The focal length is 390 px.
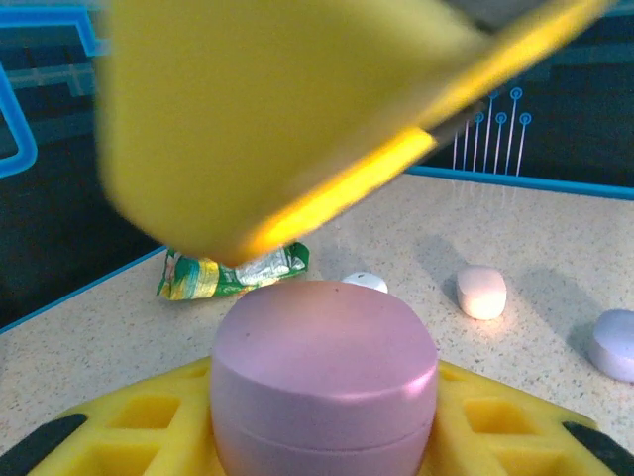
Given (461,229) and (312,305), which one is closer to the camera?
(312,305)

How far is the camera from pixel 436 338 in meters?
0.325

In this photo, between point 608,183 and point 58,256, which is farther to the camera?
point 608,183

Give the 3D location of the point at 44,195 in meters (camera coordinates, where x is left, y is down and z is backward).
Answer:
(0.311, -0.047, -0.435)

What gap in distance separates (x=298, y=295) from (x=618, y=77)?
665 millimetres

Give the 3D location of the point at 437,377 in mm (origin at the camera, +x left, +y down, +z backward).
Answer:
(-19, 22, -60)

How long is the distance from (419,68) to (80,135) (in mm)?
524

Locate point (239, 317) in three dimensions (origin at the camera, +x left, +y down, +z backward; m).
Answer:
(0.013, 0.014, -0.066)

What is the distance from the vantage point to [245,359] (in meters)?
0.056

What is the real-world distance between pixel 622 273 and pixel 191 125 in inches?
18.36

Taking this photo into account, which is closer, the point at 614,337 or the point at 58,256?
the point at 614,337

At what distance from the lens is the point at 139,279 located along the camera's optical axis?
0.465 m

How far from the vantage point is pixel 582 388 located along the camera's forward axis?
267 mm

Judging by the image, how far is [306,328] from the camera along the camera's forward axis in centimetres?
6.2

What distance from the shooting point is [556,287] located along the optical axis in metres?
0.370

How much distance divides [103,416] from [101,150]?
1.626 feet

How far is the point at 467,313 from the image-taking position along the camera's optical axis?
0.344m

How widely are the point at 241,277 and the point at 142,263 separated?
0.169m

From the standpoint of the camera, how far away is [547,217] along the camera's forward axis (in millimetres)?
498

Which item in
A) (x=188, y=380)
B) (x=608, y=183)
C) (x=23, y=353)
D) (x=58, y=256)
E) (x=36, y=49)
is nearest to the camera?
(x=188, y=380)

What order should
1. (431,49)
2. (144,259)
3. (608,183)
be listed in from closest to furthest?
1. (431,49)
2. (144,259)
3. (608,183)

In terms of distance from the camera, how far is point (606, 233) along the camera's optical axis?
44.8 cm

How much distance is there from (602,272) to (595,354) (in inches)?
5.77
